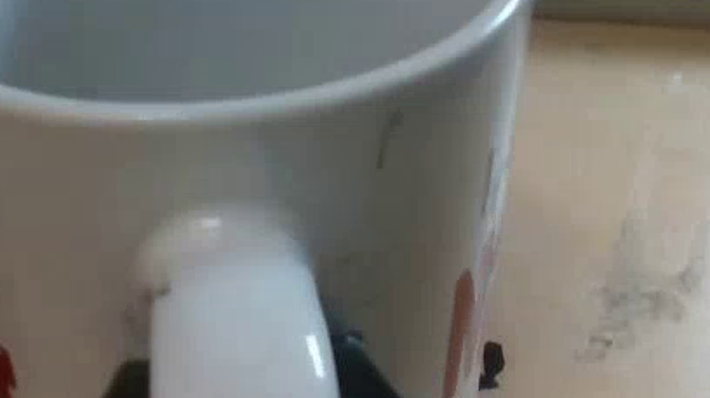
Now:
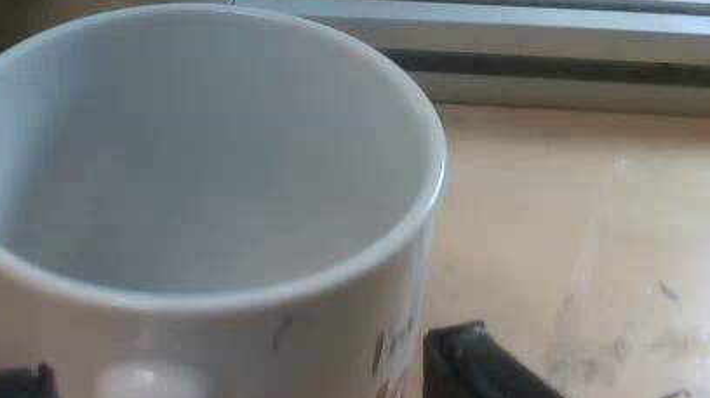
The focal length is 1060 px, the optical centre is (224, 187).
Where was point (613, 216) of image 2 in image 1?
[670, 137]
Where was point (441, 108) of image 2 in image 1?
hidden
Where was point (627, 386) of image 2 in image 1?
[698, 319]
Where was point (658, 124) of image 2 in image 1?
out of view
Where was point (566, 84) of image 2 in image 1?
out of view
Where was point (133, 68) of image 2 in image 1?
out of view
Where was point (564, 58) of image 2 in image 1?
out of view
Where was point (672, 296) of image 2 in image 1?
out of view
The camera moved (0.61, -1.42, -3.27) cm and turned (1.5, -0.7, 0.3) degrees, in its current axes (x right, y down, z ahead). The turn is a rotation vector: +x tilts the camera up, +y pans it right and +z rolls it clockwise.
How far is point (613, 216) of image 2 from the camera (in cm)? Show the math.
Same point in image 1: (670, 137)
Lens distortion: small
Corrected for the turn = (670, 137) rotated by (-1.5, 0.7, -0.3) degrees = (685, 162)
Parallax in x = 685 − 613 = 72 px
Pixels from centre = 685 − 224 = 461 px
Depth = (focal length × move right − pixels from centre × move ahead) ÷ parallax = (1060 × 0.61 − 461 × (-3.27)) ÷ 72 = (646.6 − (-1507.47)) ÷ 72 = 2154.07 ÷ 72 = 29.9 cm
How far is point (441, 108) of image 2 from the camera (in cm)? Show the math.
Same point in image 1: hidden, so can't triangulate
Depth by eye ≈ 33.8 cm
